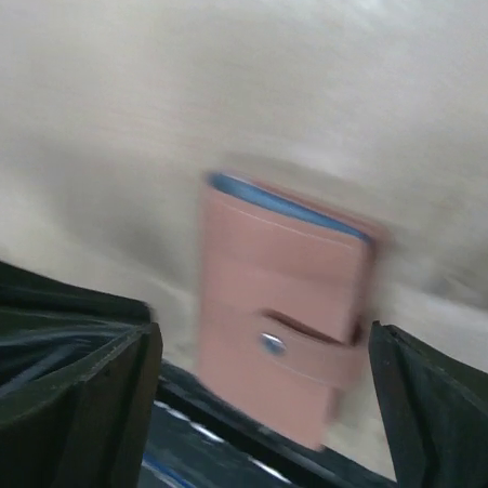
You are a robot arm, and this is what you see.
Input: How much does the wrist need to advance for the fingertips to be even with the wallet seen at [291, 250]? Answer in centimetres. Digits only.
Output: 3.4
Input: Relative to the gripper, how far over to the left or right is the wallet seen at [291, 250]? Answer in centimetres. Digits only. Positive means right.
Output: 0.9
